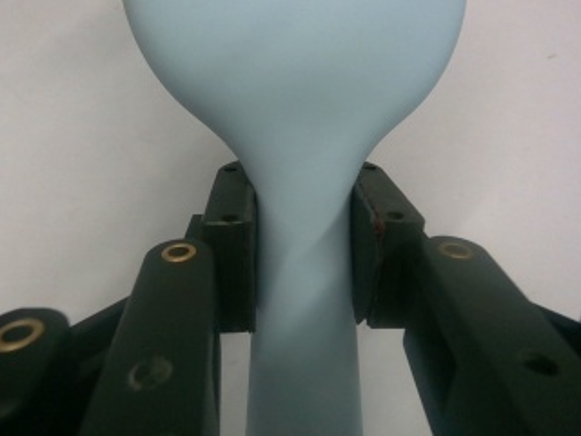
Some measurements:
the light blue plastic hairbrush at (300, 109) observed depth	8cm
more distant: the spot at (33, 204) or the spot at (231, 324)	The spot at (33, 204)
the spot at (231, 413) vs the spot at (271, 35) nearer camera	The spot at (271, 35)
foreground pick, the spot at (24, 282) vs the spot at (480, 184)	The spot at (24, 282)
